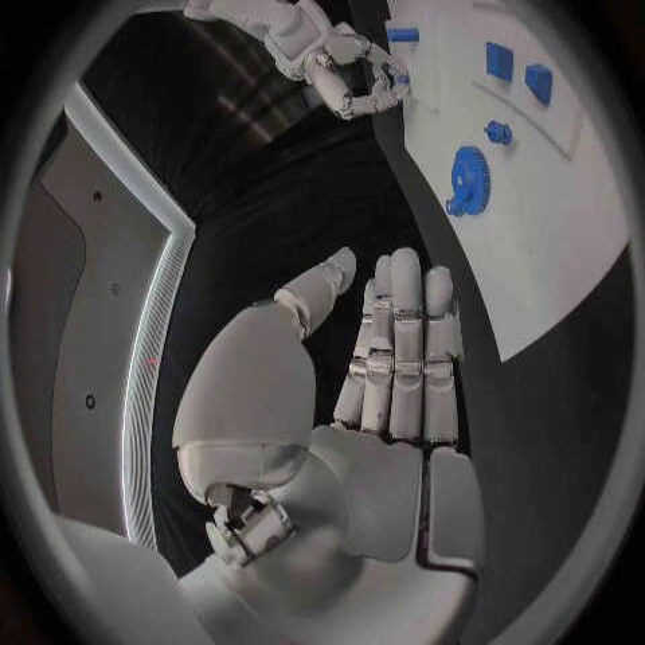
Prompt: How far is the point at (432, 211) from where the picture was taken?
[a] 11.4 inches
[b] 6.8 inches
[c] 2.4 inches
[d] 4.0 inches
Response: a

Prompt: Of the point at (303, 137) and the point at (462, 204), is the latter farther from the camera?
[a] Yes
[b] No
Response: b

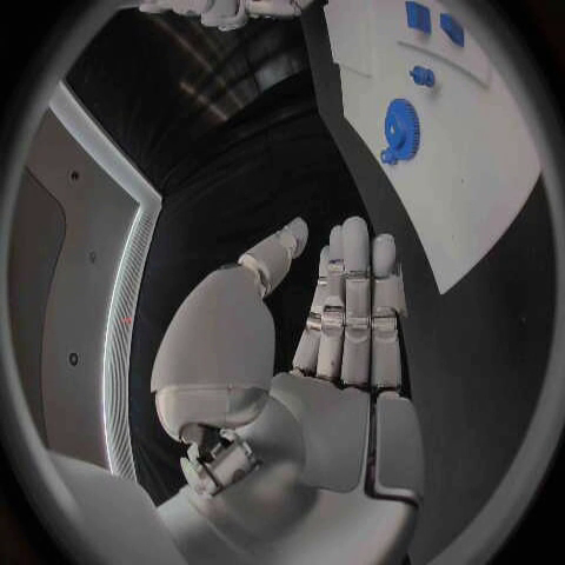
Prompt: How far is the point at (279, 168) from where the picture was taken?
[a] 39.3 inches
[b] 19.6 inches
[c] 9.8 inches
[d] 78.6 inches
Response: a

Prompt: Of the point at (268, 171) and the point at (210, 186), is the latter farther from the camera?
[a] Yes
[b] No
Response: a

